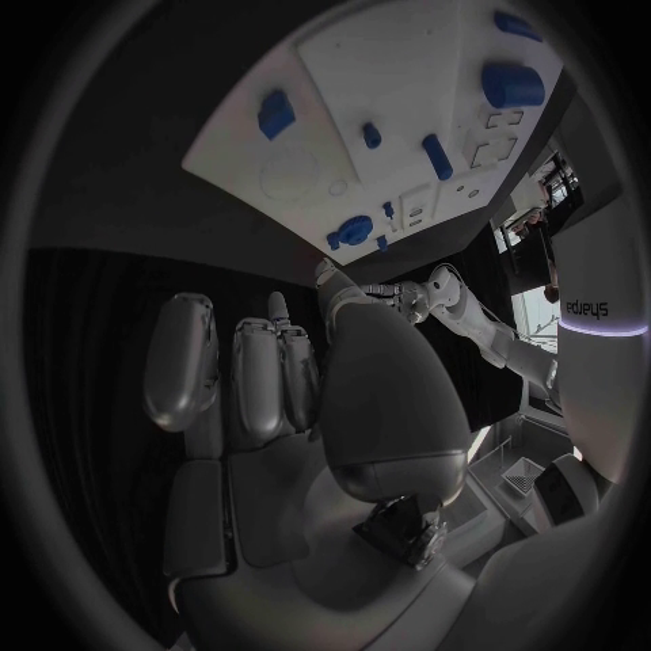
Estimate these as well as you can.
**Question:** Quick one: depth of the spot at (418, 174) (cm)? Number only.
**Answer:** 19.2

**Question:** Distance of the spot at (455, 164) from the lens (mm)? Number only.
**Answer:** 174

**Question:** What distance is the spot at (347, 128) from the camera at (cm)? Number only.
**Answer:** 11.1

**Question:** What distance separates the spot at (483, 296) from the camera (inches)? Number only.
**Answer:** 44.9

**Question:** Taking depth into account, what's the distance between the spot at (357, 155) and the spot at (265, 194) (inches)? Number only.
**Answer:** 4.0

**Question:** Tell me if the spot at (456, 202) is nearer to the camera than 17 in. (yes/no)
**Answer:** Yes.

